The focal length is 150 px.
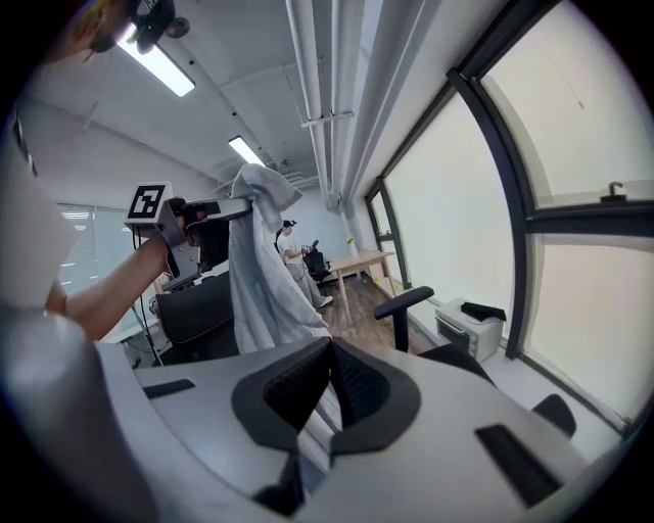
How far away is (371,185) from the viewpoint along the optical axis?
2293 mm

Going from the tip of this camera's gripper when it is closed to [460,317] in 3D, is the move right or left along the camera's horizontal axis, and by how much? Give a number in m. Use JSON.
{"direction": "right", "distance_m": 0.823}

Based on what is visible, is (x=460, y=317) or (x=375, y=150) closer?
(x=460, y=317)

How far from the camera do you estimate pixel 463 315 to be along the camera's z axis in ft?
2.549

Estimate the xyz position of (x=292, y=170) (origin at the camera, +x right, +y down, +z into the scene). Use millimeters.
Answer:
(-942, -2313, 3404)

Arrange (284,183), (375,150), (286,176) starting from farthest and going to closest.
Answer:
(286,176) → (375,150) → (284,183)

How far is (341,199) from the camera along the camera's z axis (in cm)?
347.4

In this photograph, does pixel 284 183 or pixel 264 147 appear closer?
pixel 284 183

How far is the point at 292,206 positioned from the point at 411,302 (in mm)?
4002

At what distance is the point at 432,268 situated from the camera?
4.806ft

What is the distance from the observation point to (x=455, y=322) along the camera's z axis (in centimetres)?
77.8

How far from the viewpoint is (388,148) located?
1242 mm

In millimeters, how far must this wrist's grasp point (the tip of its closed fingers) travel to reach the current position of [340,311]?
2275

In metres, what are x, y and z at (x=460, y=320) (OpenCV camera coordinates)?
(0.797, 0.349, 0.755)

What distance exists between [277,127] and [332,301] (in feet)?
10.811

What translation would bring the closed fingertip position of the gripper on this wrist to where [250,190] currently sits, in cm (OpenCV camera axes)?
(-12.8, -17.6, 12.2)

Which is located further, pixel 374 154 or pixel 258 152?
pixel 258 152

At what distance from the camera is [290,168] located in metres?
3.338

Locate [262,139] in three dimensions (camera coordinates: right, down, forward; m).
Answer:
(-1.281, -2.317, 2.270)

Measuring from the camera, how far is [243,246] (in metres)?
0.234

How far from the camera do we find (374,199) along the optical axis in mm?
2589

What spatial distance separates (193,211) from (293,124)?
312.1 centimetres

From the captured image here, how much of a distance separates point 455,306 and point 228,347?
125.9 centimetres

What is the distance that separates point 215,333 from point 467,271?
1.513 metres

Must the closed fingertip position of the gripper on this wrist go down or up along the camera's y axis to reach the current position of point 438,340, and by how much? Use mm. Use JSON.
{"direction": "down", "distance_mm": 563}

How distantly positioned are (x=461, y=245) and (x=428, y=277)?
701 mm

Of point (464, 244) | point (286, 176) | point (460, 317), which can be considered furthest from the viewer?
point (286, 176)
